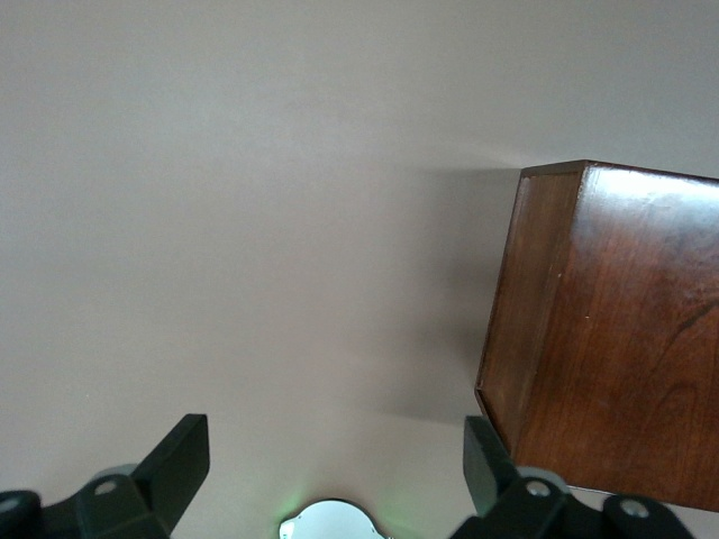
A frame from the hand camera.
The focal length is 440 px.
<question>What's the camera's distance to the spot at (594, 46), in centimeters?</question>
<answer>58.1 cm</answer>
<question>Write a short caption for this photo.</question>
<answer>A glossy wooden box-like object stands out against a plain pale surface, with black gripper fingers at the bottom edge.</answer>
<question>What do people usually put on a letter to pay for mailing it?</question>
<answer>A postage stamp</answer>
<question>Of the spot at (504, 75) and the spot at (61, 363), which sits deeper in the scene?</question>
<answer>the spot at (61, 363)</answer>
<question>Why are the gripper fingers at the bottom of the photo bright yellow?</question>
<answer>They aren't yellow; the gripper fingers are black.</answer>
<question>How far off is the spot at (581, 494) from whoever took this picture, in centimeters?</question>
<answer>71.0 cm</answer>
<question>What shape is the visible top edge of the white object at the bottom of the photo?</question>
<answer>A rounded dome</answer>
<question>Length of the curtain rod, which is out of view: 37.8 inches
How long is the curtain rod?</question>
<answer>The curtain rod is 37.8 inches long.</answer>
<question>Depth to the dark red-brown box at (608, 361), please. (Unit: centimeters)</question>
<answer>44.4 cm</answer>
